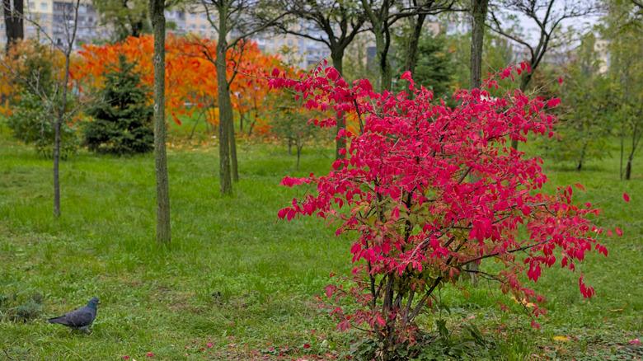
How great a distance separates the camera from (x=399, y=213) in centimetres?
421

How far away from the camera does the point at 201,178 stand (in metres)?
14.3

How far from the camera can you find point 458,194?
13.9ft

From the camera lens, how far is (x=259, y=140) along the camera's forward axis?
2364cm

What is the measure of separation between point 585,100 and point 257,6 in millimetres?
11558

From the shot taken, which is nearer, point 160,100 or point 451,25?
point 160,100

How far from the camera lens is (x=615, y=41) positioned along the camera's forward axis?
19328mm

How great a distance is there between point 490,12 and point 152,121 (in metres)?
10.3

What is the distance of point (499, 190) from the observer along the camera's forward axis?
14.4 ft

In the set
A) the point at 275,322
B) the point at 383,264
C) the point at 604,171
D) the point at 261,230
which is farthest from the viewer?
the point at 604,171

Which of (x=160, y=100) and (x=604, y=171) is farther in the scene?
(x=604, y=171)

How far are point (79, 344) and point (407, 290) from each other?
2.64 metres

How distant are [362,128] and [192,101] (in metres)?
20.1

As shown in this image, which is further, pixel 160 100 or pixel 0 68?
pixel 0 68

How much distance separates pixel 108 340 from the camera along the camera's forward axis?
5.23 m

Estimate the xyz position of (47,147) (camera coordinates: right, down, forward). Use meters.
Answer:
(-6.97, -0.85, 15.98)

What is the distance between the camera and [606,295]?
24.3 ft

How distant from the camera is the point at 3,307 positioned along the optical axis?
19.3 ft

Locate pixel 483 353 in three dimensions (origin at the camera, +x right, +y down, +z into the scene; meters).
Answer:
(1.20, 1.28, 4.65)

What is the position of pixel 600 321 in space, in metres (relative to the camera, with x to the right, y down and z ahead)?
(2.76, 1.39, 6.22)

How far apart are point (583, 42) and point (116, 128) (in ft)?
49.9

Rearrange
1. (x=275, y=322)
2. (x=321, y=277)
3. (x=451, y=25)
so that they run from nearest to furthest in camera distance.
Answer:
(x=275, y=322), (x=321, y=277), (x=451, y=25)

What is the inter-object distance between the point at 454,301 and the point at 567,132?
14.5 metres
